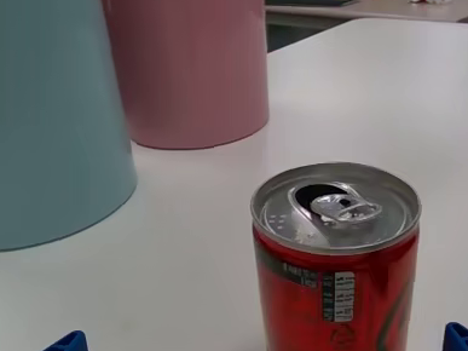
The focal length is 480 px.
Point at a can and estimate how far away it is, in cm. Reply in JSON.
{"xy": [338, 265], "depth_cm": 12.9}
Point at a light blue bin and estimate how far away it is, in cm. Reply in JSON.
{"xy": [55, 141], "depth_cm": 29.6}
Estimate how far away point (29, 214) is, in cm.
30.8
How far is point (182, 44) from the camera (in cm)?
38.8
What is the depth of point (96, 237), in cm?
32.5
